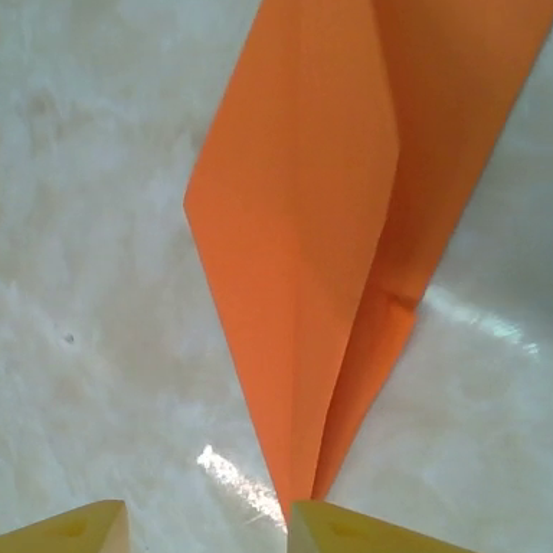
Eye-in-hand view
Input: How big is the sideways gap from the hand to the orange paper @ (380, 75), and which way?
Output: 2.1 in to the right
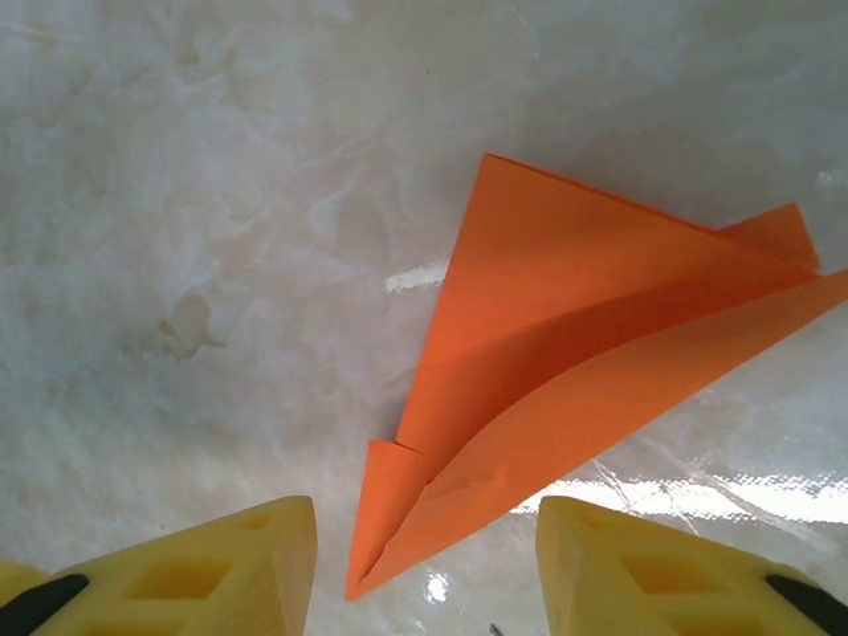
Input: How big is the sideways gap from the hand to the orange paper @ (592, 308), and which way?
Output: 1.8 in to the right
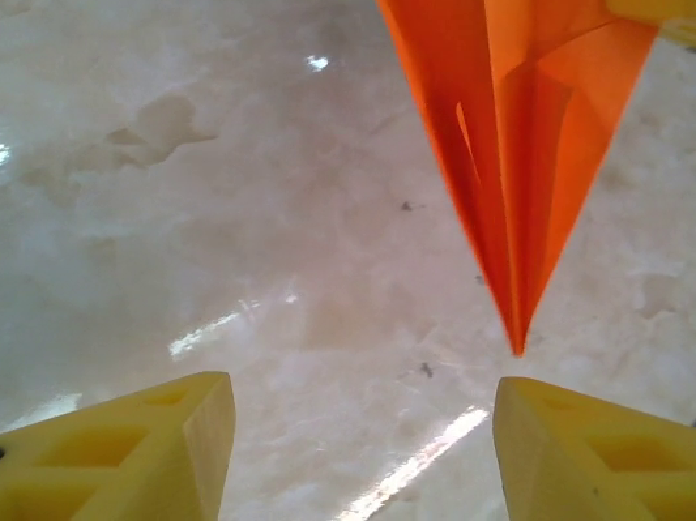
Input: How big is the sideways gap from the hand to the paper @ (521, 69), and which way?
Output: 2.0 in to the right
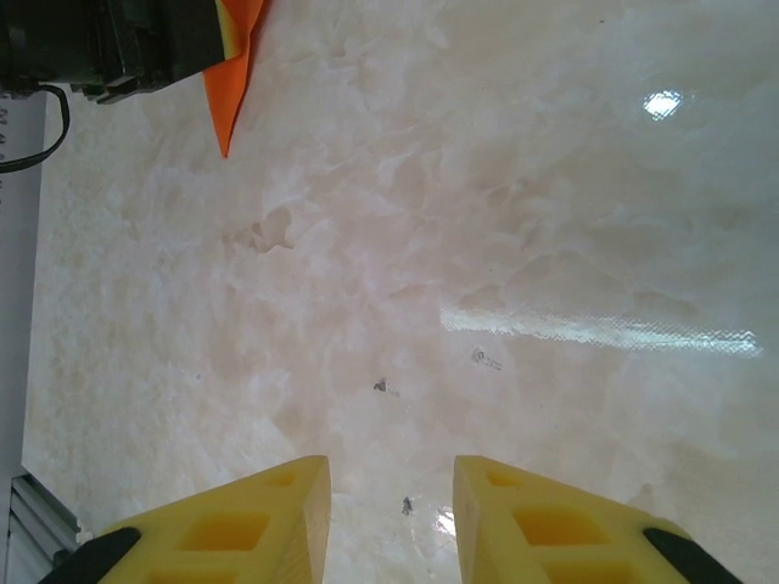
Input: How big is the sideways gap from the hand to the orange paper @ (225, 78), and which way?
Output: 4.5 in to the left
